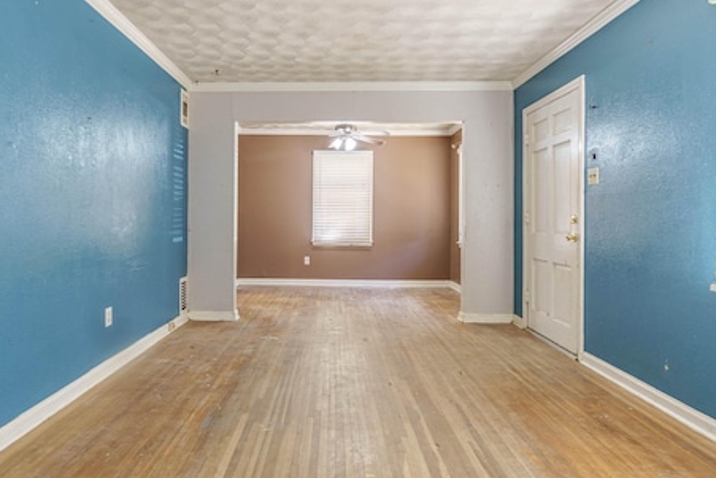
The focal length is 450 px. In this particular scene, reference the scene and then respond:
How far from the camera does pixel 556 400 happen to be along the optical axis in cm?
271

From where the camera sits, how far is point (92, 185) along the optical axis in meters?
2.68

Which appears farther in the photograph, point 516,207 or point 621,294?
point 516,207

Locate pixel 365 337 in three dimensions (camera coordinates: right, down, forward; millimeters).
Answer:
(59, 907, 4130)

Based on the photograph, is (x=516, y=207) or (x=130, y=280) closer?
(x=130, y=280)

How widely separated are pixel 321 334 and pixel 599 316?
2.27 meters

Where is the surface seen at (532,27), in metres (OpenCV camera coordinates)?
(1.28, -1.56, 3.44)

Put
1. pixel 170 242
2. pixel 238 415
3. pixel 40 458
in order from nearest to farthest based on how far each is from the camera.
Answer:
pixel 40 458 < pixel 238 415 < pixel 170 242

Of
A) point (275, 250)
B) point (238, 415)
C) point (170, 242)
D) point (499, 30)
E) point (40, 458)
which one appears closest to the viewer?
point (40, 458)

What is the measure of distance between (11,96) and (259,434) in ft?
6.44

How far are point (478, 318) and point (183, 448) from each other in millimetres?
3492

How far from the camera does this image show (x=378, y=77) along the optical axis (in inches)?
175

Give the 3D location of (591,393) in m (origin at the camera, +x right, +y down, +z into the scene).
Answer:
(1.42, 0.95, 2.85)

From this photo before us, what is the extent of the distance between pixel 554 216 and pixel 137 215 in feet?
11.3

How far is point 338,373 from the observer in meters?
3.10

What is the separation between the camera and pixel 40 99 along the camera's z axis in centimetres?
217

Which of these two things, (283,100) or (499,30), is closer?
(499,30)

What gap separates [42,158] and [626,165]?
3.40m

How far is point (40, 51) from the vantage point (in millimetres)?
2170

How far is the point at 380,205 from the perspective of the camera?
748 cm

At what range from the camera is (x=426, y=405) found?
8.45 feet

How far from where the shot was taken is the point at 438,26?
334cm

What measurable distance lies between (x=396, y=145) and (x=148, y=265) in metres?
4.81
